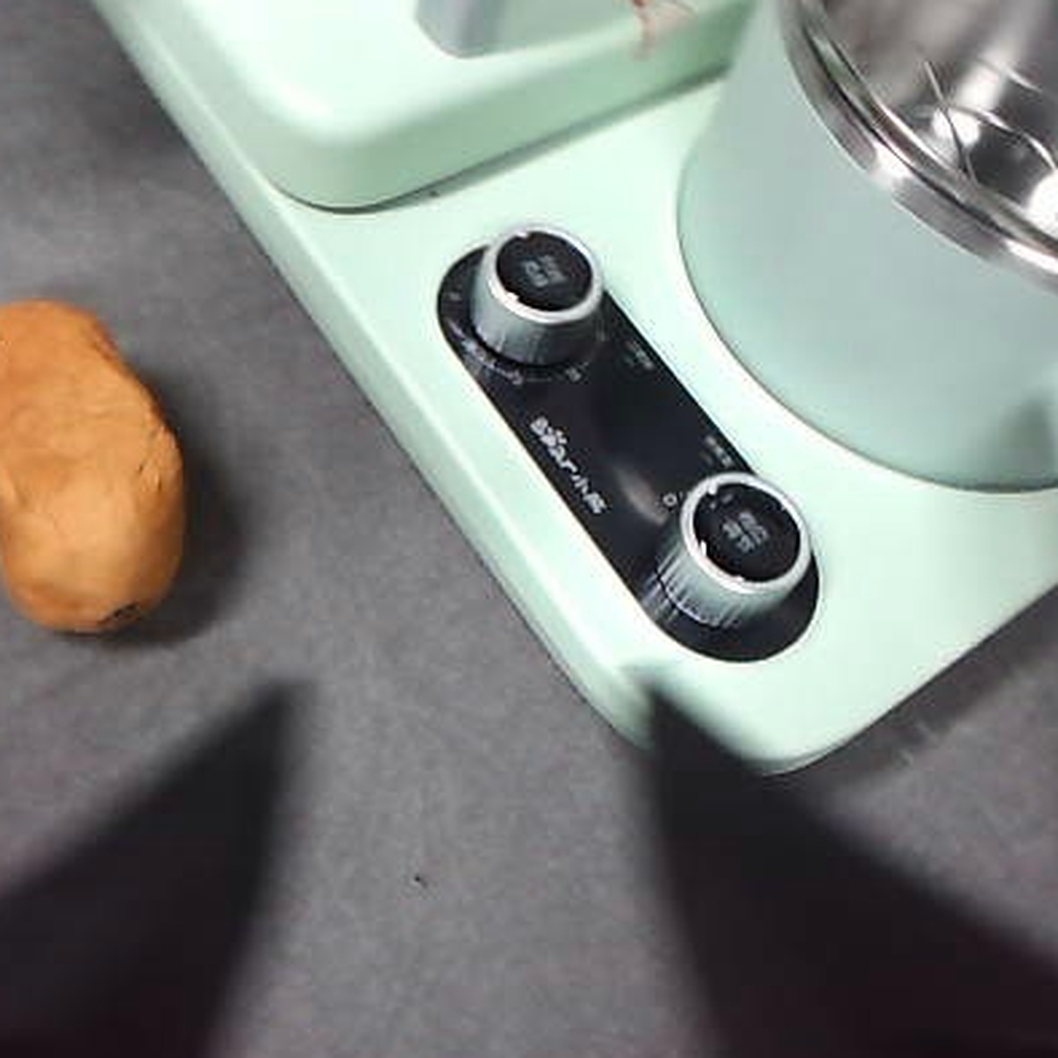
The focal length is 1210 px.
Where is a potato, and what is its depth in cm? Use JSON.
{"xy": [68, 463], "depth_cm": 30.1}
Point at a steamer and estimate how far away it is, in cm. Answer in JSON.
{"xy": [900, 291], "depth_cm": 28.4}
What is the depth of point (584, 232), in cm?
35.4
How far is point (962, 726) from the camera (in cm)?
35.6
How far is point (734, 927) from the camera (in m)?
0.088
